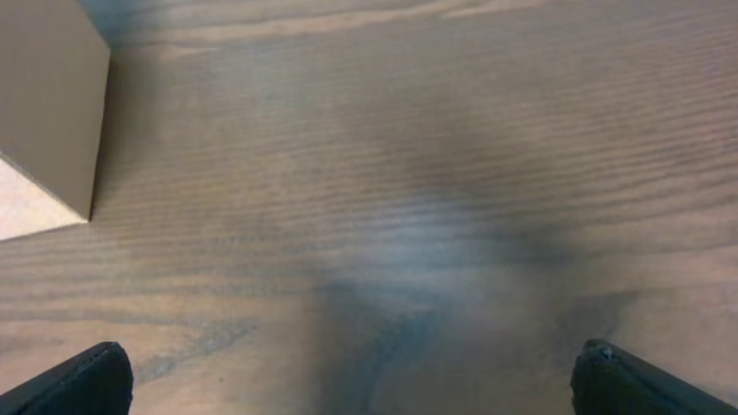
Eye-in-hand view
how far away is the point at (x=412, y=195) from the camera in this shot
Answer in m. 0.220
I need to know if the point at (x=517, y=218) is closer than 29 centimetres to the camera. yep
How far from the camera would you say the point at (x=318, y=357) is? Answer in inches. 7.3
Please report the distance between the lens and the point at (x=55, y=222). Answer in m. 0.221
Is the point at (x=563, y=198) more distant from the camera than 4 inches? yep
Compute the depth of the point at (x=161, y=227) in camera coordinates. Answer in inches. 8.7
